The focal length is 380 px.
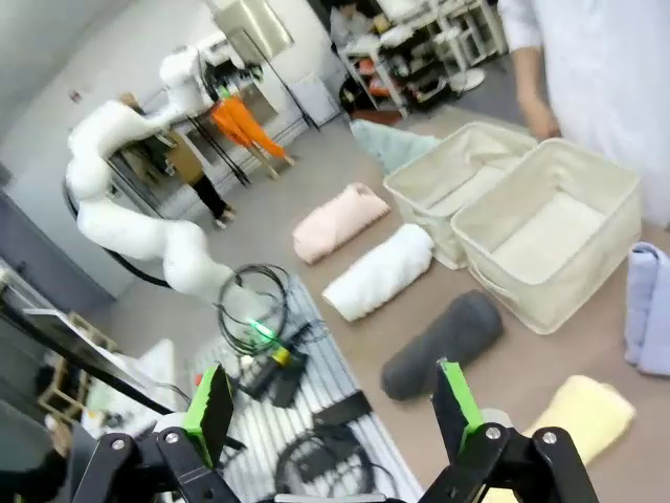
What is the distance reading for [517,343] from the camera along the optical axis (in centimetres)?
54.8

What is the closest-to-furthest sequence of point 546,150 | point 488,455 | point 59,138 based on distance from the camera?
point 488,455 → point 546,150 → point 59,138

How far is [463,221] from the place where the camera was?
625mm

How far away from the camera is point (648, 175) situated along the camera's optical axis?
1.575 ft

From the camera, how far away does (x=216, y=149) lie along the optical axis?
4.087 metres

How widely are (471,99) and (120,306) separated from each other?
171.18 inches

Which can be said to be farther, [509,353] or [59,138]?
[59,138]

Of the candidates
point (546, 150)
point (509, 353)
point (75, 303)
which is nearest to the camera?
point (509, 353)

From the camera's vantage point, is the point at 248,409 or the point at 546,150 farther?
the point at 248,409

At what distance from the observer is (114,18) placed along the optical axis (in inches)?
119.65

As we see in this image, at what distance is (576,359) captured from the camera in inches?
18.63

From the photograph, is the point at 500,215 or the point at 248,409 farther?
the point at 248,409

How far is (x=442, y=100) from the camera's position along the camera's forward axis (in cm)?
307.5

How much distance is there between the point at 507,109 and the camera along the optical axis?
100.43 inches

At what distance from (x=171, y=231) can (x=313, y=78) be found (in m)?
3.566

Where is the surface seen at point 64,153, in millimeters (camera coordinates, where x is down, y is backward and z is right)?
(-1205, -3393, -3063)

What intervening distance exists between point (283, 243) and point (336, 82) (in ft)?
7.905

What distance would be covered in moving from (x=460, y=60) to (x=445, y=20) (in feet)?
1.307

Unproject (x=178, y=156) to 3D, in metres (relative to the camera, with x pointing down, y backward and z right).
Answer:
(-0.961, -3.233, -1.457)

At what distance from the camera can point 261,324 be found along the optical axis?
1064 mm

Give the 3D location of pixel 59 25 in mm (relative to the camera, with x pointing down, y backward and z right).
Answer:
(-2345, -2506, -2764)

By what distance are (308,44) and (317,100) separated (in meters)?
0.699

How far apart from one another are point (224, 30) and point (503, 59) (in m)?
3.004
